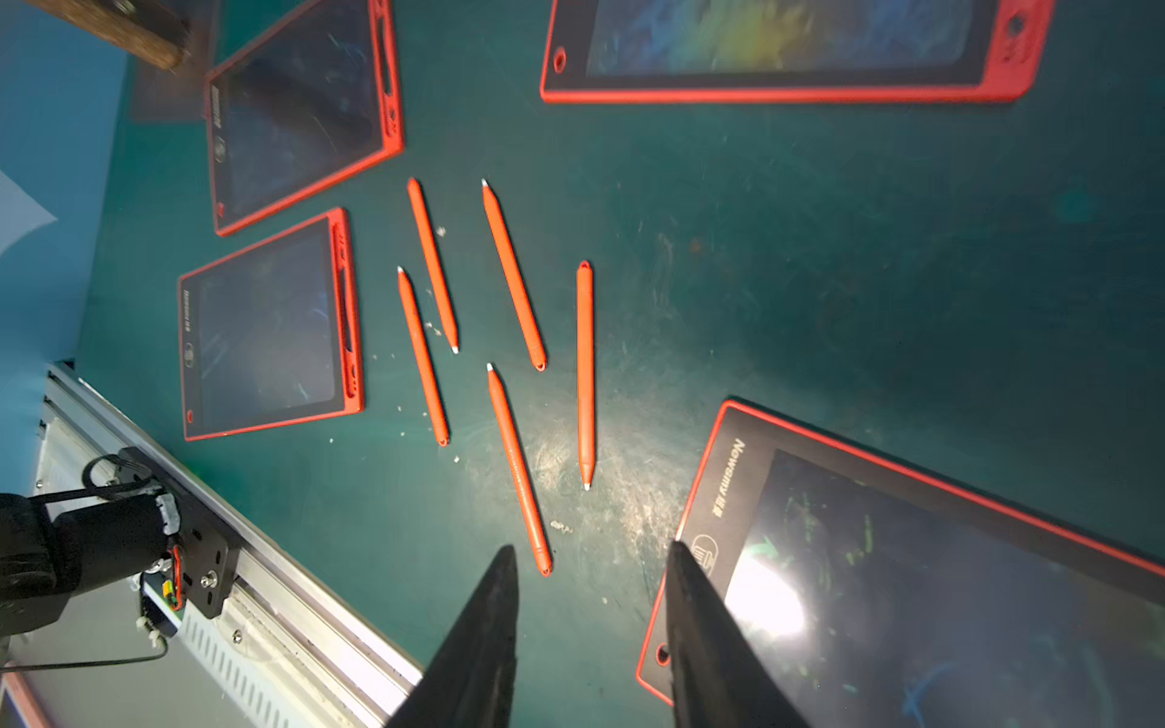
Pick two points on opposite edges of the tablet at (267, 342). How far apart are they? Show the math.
Physical size ≈ 14.4 cm
Edge pixels: (257, 243), (277, 426)
Apparent size = √((277 - 257)² + (426 - 243)²) = 184 px
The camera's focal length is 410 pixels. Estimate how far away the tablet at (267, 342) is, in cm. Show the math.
Distance = focal length × physical size / apparent size = 410 × 14.4 / 184 = 32.1 cm
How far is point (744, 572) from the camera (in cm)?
19.6
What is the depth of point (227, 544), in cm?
33.5
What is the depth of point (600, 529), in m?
0.23
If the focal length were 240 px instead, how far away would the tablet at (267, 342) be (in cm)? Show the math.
Distance = focal length × physical size / apparent size = 240 × 14.4 / 184 = 18.8 cm
